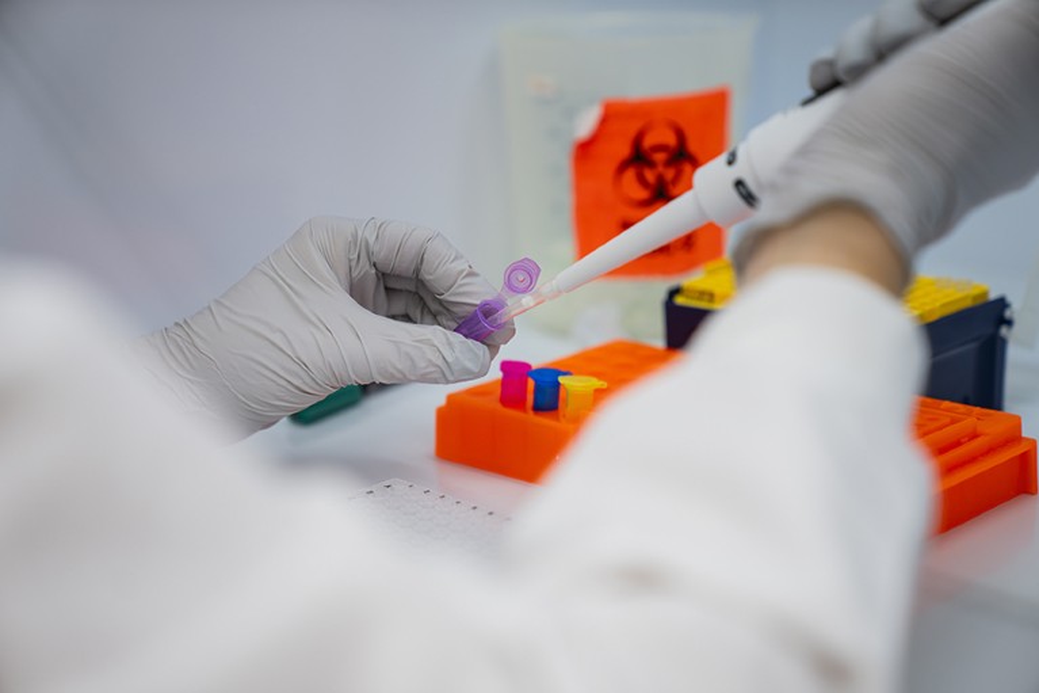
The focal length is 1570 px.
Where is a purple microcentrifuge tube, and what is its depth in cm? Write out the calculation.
Location: (496, 304)
Endpoints: (468, 337), (535, 262)
Apparent size = √((535 − 468)² + (337 − 262)²) = 101 px
True size ≈ 4.8 cm
Distance = focal length × true size ÷ apparent size = 1570 × 4.8 ÷ 101 = 74.6 cm
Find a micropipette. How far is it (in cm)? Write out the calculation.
Location: (699, 204)
Endpoints: (493, 323), (843, 98)
Apparent size = √((843 − 493)² + (323 − 98)²) = 416 px
True size ≈ 16.7 cm
Distance = focal length × true size ÷ apparent size = 1570 × 16.7 ÷ 416 = 63.0 cm
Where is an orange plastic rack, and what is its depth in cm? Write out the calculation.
Location: (528, 427)
Endpoints: (436, 454), (675, 351)
Apparent size = √((675 − 436)² + (454 − 351)²) = 260 px
True size ≈ 11.9 cm
Distance = focal length × true size ÷ apparent size = 1570 × 11.9 ÷ 260 = 71.9 cm
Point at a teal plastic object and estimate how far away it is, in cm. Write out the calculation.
Location: (329, 406)
Endpoints: (294, 422), (362, 389)
Apparent size = √((362 − 294)² + (422 − 389)²) = 76 px
True size ≈ 3.8 cm
Distance = focal length × true size ÷ apparent size = 1570 × 3.8 ÷ 76 = 78.5 cm
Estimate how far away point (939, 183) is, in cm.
50.5
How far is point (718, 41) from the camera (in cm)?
89.8
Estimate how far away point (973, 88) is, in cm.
51.5
